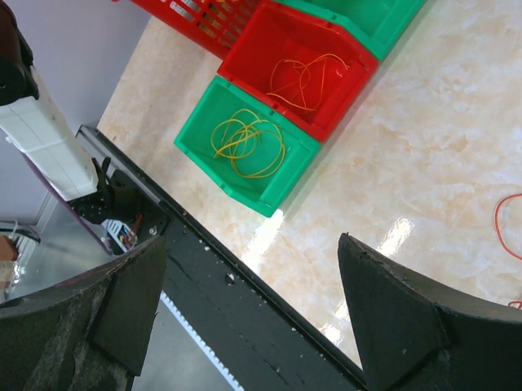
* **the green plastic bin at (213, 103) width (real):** 117 mm
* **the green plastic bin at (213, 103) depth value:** 471 mm
